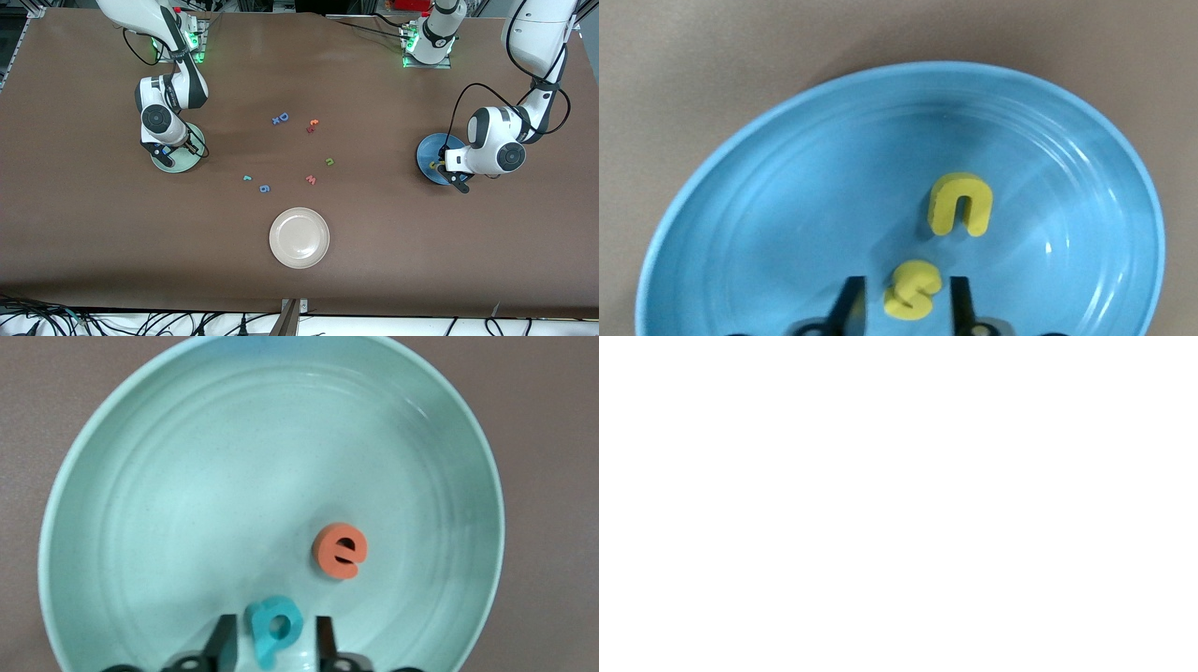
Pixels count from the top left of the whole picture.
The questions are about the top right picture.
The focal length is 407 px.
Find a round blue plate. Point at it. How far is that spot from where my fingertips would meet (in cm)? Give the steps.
Where the fingertips would meet: pixel (906, 299), depth: about 16.4 cm
Round blue plate: pixel (782, 194), depth: about 14.8 cm
Forward = object depth - fingertip depth = 14.8 - 16.4 = -1.6 cm
Right of the fingertips: about -4.4 cm
Down from the fingertips: about -4.5 cm
Straight-line distance = sqrt(forward^2 + right^2 + down^2) = sqrt((-1.6)^2 + (-4.4)^2 + (-4.5)^2) = 6.5 cm
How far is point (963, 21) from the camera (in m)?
0.147
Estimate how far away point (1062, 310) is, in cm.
18.9
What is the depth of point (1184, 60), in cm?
17.0
